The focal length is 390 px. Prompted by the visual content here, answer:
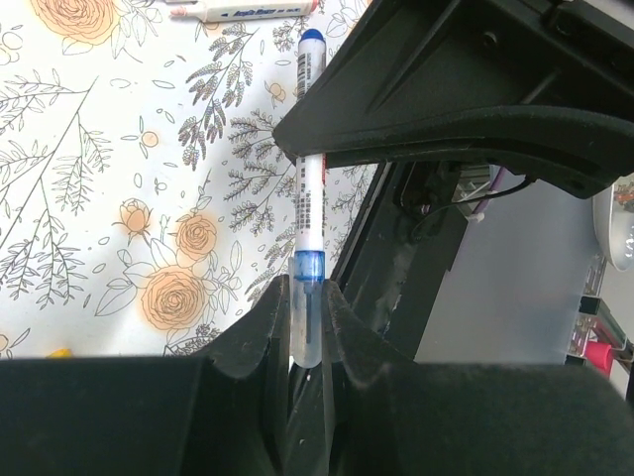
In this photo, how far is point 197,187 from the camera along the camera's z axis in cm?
24.8

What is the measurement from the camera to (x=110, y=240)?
219 millimetres

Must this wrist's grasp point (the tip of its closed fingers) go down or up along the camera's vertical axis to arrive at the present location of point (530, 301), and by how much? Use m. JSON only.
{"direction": "down", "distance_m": 0.066}

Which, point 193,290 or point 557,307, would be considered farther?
point 557,307

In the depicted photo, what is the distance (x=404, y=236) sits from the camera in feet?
1.209

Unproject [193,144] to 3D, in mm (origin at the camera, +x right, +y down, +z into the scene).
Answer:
(-73, -61, 245)

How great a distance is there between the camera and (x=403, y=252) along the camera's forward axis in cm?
36.9

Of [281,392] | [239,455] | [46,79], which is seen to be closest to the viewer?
[239,455]

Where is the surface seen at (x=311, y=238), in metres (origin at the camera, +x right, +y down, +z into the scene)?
(0.001, -0.001, 0.145)

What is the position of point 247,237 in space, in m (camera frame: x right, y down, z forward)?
(-0.043, -0.003, 0.271)

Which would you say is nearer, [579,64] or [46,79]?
[579,64]

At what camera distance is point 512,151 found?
14.1cm

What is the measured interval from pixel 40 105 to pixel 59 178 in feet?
0.123

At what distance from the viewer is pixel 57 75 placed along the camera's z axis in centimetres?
20.1

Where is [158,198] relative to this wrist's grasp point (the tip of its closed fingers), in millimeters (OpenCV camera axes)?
(-90, -44, 84)

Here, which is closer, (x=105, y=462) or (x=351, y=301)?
(x=105, y=462)

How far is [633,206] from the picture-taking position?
659 millimetres

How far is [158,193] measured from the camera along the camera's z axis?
0.234 m

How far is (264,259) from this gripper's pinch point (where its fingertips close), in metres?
0.134

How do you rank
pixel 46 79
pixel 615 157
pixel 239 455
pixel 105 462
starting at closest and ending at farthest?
pixel 105 462
pixel 239 455
pixel 615 157
pixel 46 79

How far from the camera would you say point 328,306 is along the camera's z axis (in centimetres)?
11.1

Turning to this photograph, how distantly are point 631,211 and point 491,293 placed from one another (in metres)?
0.422

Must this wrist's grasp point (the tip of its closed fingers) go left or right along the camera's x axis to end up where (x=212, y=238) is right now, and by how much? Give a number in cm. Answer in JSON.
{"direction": "left", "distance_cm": 6.2}

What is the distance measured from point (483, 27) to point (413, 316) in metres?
0.296

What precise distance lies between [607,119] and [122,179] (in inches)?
8.74

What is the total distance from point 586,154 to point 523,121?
0.078 feet

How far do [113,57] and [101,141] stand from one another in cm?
4.8
